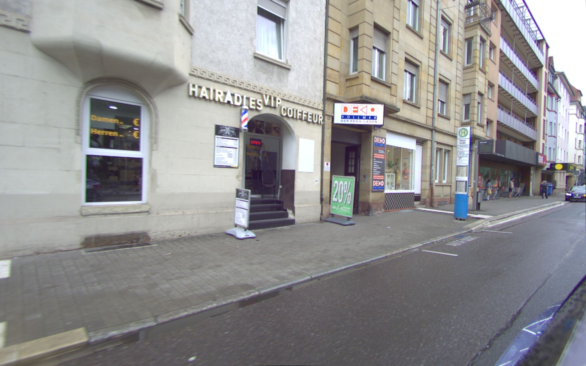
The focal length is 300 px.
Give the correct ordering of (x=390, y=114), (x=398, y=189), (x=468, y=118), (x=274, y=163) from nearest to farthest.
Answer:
(x=274, y=163), (x=390, y=114), (x=398, y=189), (x=468, y=118)

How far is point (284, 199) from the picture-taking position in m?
9.60

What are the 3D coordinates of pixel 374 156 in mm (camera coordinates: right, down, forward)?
(3376, -884, 12027)

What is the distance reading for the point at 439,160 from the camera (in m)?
17.0

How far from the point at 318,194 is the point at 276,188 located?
1414mm

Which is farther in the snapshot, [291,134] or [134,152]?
[291,134]

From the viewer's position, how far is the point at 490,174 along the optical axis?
25680 millimetres

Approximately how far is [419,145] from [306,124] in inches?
329

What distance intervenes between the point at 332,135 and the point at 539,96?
1394 inches

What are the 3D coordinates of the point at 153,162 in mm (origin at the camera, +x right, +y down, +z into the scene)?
(-2895, -358, 6457)

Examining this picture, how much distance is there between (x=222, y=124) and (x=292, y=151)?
2.62 meters

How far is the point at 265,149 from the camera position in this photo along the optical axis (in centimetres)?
1187

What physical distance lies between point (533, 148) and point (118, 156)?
33864 mm

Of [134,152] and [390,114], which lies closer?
[134,152]

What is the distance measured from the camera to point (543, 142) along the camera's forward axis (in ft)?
110

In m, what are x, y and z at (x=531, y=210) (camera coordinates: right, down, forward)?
(12.56, 1.54, 15.72)

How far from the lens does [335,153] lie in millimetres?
13421

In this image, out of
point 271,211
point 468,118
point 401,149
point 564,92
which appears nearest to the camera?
point 271,211

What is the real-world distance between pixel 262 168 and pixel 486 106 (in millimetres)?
15604

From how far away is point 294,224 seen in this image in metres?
9.06

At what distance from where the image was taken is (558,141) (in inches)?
1655

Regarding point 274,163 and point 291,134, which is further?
point 274,163

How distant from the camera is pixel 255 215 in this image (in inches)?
336
